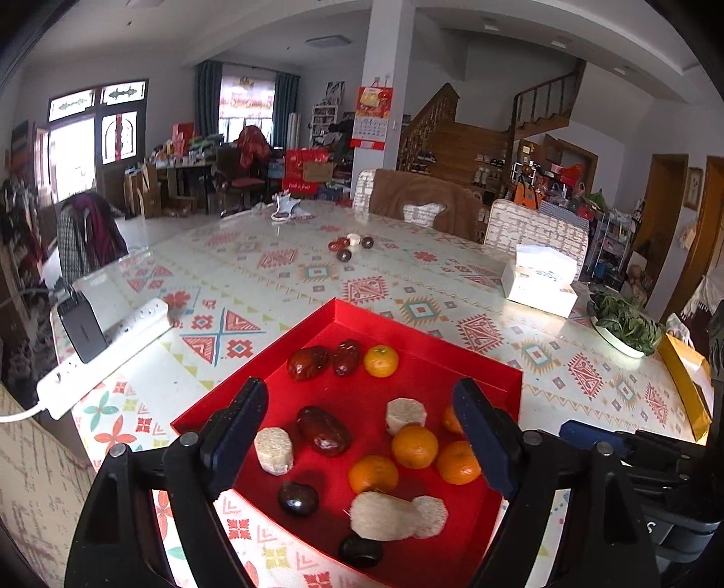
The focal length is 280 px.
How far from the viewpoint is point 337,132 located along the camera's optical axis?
2.56m

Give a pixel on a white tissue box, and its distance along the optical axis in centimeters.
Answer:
(541,285), 41.8 centimeters

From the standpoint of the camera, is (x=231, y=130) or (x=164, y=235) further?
(x=231, y=130)

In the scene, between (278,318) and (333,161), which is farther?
(333,161)

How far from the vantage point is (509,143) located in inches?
99.62

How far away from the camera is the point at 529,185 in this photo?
2.18m

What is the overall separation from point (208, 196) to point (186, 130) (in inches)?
49.54

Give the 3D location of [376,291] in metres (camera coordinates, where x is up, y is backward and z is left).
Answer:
(0.022, -0.432, -0.024)

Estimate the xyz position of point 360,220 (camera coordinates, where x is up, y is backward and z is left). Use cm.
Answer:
(24.3, -77.0, 0.3)

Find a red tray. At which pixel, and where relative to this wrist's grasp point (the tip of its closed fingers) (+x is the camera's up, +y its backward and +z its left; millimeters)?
(254, 362), offset (-17, -106, 97)

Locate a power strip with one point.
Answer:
(104,358)

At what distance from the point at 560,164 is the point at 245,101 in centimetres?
631.6

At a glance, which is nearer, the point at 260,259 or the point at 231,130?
the point at 260,259

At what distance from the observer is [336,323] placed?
34.6 cm

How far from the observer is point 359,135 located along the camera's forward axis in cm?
236.5

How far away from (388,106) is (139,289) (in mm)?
2600

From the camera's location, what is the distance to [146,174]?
9.046 ft

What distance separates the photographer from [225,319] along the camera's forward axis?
1.089 feet

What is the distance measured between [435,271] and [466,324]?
16.8 centimetres

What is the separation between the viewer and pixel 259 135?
2899mm
